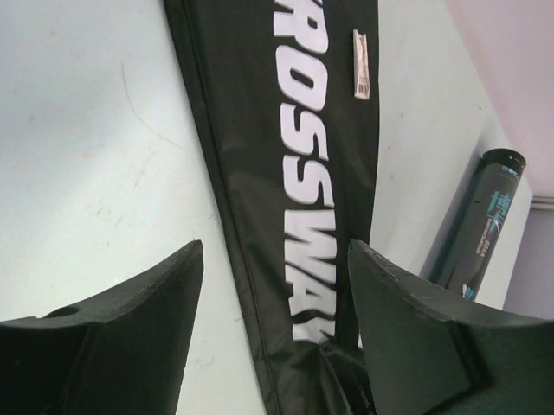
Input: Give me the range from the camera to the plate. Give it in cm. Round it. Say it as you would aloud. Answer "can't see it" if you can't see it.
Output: can't see it
Input: Estimate, in the real 3D scene, the distance from pixel (91,98) to pixel (170,207). Give it in cm. Round it. Say it as you would aloud.
Output: nine centimetres
Input: How far away from the viewer does the small white tag sit, in cm? Round it. Say it as you would aloud. Answer "can't see it" if you can't see it.
Output: thirty-five centimetres
Input: Between pixel (202,312) and the tube at pixel (480,217), what's the distance, in cm? Round it. Say it as you would aloud. Answer "can't see it" if you can't see it.
Output: forty-five centimetres
